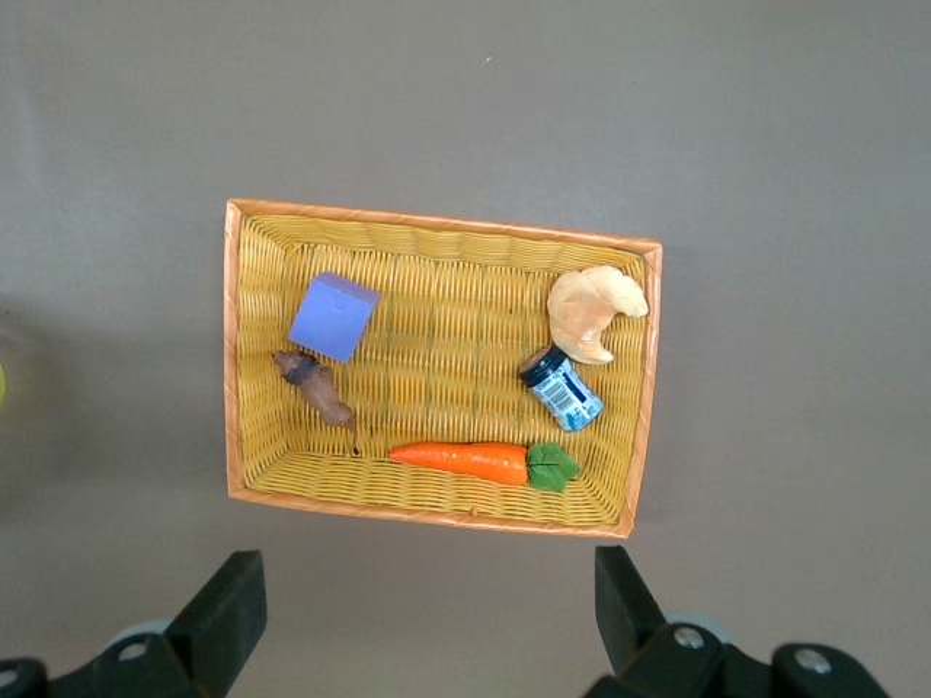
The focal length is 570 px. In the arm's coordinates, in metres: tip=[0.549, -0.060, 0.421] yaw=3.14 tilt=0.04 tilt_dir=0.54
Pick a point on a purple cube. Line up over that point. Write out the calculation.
Purple cube: pixel (332, 314)
Where the gripper would land: (469, 353)
Offset right in the picture ≈ -0.121 m
Offset up in the picture ≈ 0.047 m
Picture right, in the arm's axes = (cos(yaw), sin(yaw)) = (cos(3.14), sin(3.14)) = (-1.000, 0.002)
Picture up, in the arm's axes = (-sin(yaw), cos(yaw)) = (-0.002, -1.000)
Move = offset right × picture right + offset up × picture up = -0.121 × (-1.000, 0.002) + 0.047 × (-0.002, -1.000) = (0.121, -0.047) m
New position = tip + move = (0.549, -0.060) + (0.121, -0.047) = (0.670, -0.107) m
Distance to move = √(0.121² + (-0.047)²) = 0.130 m
Lined up before the move (within 0.02 m)? 0.130 ≥ 0.02, so no
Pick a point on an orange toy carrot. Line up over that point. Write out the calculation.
Orange toy carrot: pixel (466, 460)
Where the gripper would land: (469, 353)
Offset right in the picture ≈ -0.004 m
Offset up in the picture ≈ -0.105 m
Picture right, in the arm's axes = (cos(yaw), sin(yaw)) = (cos(3.14), sin(3.14)) = (-1.000, 0.002)
Picture up, in the arm's axes = (-sin(yaw), cos(yaw)) = (-0.002, -1.000)
Move = offset right × picture right + offset up × picture up = -0.004 × (-1.000, 0.002) + (-0.105) × (-0.002, -1.000) = (0.004, 0.105) m
New position = tip + move = (0.549, -0.060) + (0.004, 0.105) = (0.553, 0.045) m
Distance to move = √(0.004² + 0.105²) = 0.105 m
Lined up before the move (within 0.02 m)? 0.105 ≥ 0.02, so no
